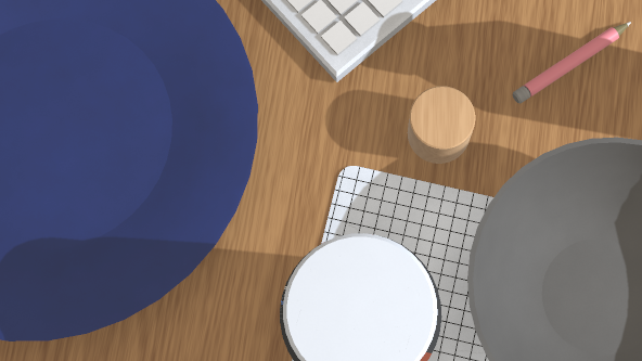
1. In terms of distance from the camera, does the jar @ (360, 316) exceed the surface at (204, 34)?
No.
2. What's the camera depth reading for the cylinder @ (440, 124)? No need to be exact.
Close to 57 centimeters.
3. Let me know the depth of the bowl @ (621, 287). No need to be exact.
57 centimeters from the camera.
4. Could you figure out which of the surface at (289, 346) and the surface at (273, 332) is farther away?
The more distant is the surface at (273, 332).
